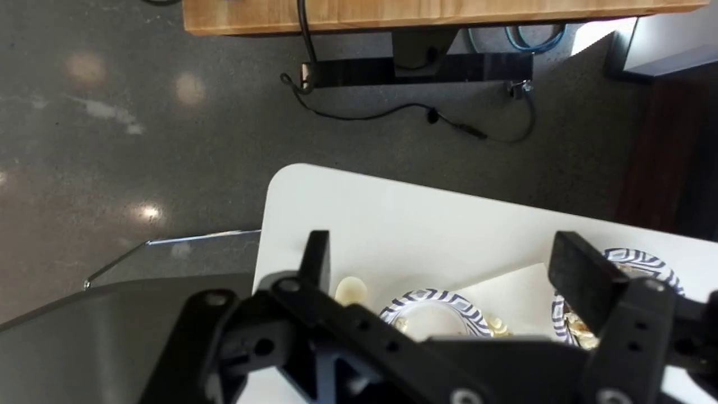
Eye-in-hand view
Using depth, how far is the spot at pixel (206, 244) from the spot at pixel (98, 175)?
0.45 metres

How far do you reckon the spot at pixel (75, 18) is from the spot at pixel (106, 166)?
0.49 metres

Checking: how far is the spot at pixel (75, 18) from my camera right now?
1.36 metres

